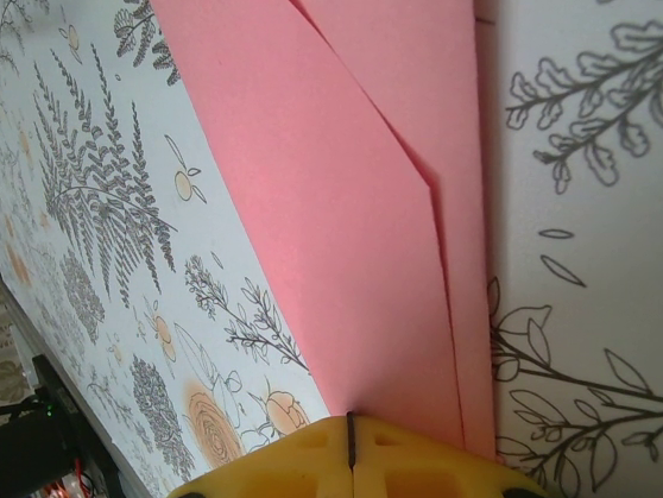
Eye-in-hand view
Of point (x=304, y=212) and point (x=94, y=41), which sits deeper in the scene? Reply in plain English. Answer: Point (x=94, y=41) is further.
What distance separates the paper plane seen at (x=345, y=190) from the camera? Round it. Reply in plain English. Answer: The camera is 3 inches from the paper plane seen at (x=345, y=190).
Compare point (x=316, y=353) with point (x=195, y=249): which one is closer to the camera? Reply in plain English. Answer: Point (x=316, y=353) is nearer.
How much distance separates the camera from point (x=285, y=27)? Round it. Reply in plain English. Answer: Maybe 3 inches.
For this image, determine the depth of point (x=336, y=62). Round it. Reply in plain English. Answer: 3 inches.
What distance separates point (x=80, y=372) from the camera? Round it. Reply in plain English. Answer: Close to 13 inches.
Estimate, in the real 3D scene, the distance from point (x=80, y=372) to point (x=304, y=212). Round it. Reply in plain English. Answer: Around 13 inches, point to point.
